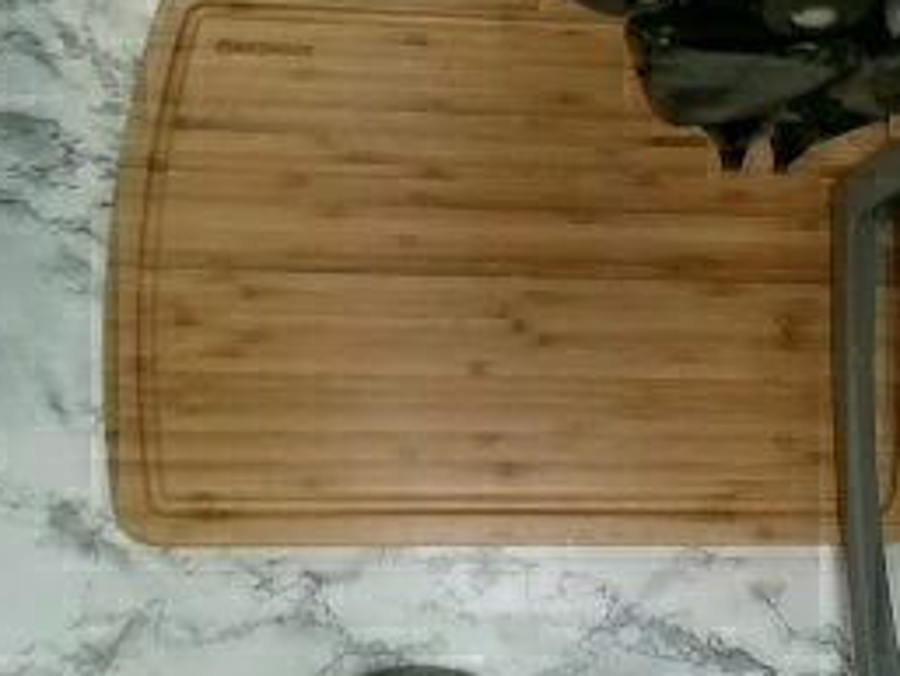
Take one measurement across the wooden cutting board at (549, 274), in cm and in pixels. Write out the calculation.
Physical span ~ 36.6 cm
Opposite edges: (114, 257), (828, 285)
Span in pixels = sqrt((828 - 114)**2 + (285 - 257)**2) = 715 px
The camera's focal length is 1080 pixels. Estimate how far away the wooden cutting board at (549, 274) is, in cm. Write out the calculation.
Distance from the camera = focal length * physical span / span in pixels = 1080 * 36.6 / 715 = 55.3 cm
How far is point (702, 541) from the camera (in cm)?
54.2
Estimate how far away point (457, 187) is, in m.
0.56
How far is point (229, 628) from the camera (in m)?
0.53
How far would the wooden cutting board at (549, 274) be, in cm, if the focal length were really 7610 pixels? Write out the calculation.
Distance from the camera = focal length * physical span / span in pixels = 7610 * 36.6 / 715 = 389.5 cm
